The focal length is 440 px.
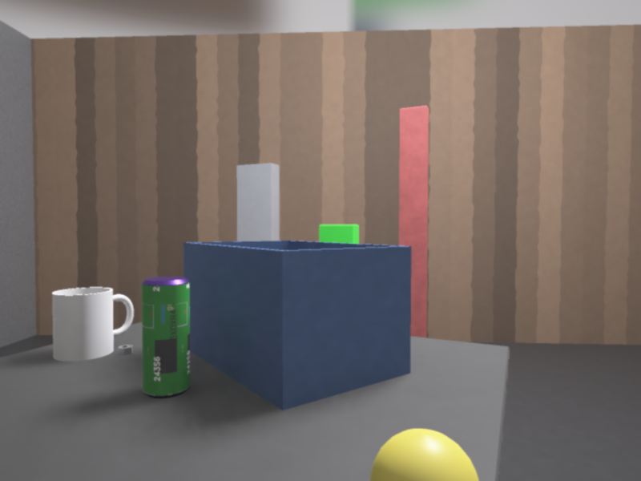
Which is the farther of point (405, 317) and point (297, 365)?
point (405, 317)

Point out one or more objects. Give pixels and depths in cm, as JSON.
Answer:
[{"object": "mug", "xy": [86, 323], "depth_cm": 63.9}, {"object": "can", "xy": [166, 336], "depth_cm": 49.2}]

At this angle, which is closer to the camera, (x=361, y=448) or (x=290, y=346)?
(x=361, y=448)

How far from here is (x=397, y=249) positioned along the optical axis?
0.563 meters

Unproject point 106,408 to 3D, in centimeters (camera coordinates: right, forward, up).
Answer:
(-23.0, 47.0, -18.0)

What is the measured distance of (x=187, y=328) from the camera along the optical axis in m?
0.514

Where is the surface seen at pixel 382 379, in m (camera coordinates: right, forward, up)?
(0.079, 0.554, -0.176)

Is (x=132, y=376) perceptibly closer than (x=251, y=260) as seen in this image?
No

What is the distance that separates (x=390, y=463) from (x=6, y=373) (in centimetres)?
56.0

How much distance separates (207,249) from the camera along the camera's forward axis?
62.4 cm

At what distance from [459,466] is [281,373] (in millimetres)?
245

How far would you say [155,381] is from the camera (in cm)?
49.3

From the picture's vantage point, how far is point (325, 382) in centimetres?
49.9

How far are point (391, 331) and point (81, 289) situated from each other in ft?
1.633

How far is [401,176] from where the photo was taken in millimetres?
1990

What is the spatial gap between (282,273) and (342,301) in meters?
0.090

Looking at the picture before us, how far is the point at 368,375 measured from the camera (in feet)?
1.767

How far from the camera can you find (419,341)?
0.751 m
